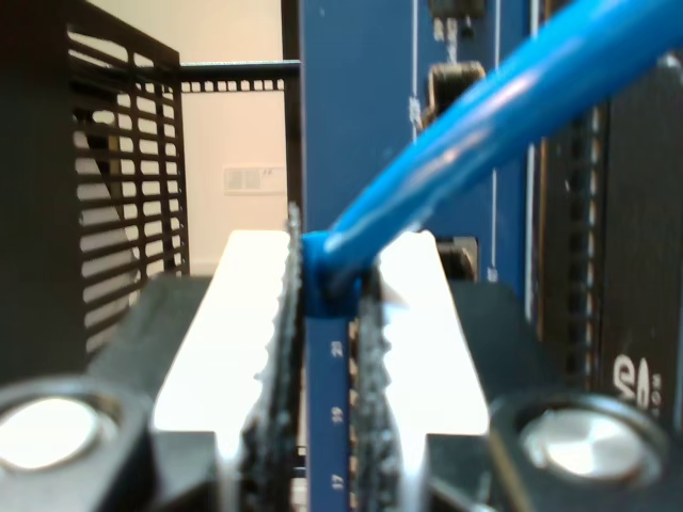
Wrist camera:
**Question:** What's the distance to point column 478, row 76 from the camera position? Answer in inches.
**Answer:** I'd estimate 5.0 in.

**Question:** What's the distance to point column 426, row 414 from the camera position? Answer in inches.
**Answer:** I'd estimate 2.7 in.

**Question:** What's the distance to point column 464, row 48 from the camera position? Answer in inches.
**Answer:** I'd estimate 5.0 in.

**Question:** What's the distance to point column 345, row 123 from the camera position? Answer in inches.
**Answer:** I'd estimate 5.1 in.

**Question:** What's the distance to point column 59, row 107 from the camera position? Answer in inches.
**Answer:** I'd estimate 13.1 in.

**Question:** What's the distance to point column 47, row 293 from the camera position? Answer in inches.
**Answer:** I'd estimate 12.7 in.

